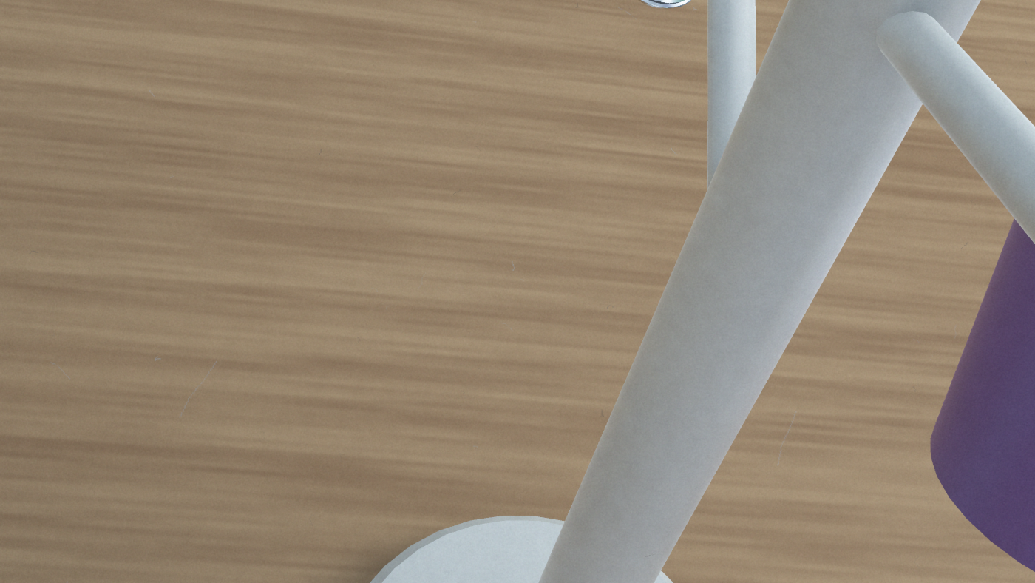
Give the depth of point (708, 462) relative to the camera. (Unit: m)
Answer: 0.278
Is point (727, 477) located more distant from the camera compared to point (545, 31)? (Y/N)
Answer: N
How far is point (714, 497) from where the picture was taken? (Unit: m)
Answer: 0.447
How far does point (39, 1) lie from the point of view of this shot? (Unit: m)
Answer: 0.514
